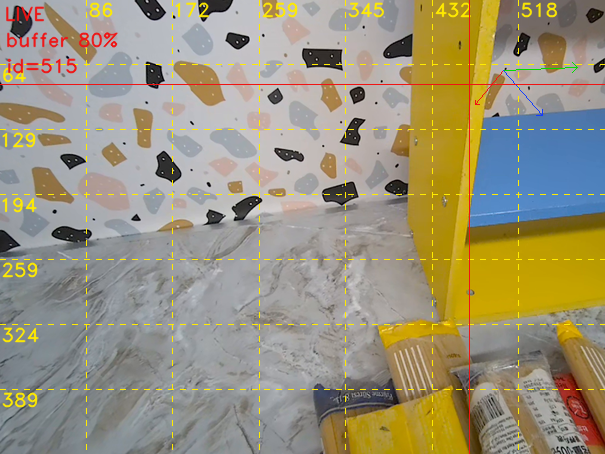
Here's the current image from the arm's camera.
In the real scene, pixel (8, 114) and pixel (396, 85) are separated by 48.7 cm, point to point.
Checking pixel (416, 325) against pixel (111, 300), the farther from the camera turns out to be pixel (111, 300).
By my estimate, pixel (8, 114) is 58.8 cm from the camera.
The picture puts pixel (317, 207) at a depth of 67.8 cm.
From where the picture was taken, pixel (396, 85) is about 58.8 cm away.
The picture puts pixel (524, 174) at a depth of 38.5 cm.
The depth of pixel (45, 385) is 46.4 cm.
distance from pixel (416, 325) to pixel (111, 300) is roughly 38.1 cm
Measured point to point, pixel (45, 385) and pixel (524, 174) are 53.4 cm apart.
